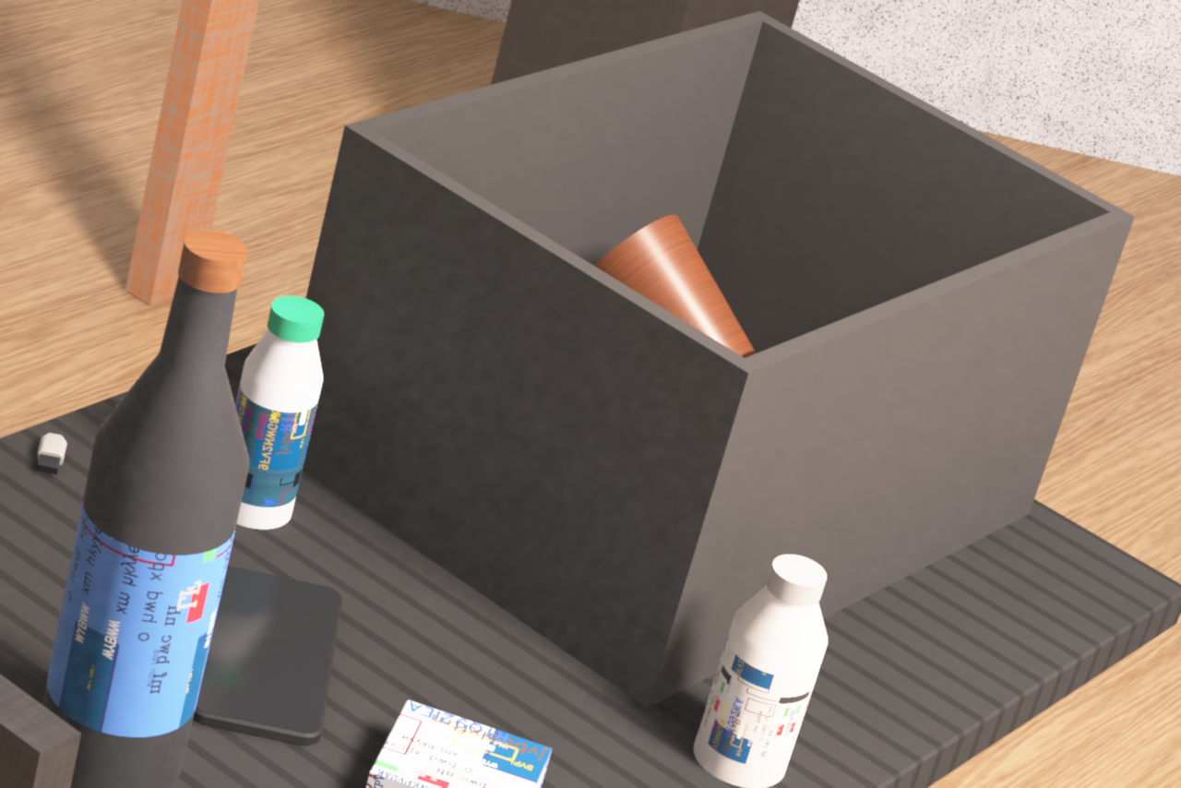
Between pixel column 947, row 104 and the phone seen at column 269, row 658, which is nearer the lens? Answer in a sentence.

Comparing the phone seen at column 269, row 658 with pixel column 947, row 104, the nearer to the camera is the phone seen at column 269, row 658.

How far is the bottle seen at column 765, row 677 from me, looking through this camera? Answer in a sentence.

In this image, the depth of the bottle seen at column 765, row 677 is roughly 6.0 feet.

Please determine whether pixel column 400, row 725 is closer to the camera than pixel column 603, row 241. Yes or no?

Yes

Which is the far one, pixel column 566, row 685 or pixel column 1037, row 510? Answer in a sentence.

Of pixel column 566, row 685 and pixel column 1037, row 510, the one sitting further away is pixel column 1037, row 510.

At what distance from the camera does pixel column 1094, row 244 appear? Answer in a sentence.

Along the camera's viewing axis, pixel column 1094, row 244 is 6.8 feet out.

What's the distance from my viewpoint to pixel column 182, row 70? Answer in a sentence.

The camera sees pixel column 182, row 70 at a depth of 11.7 feet.

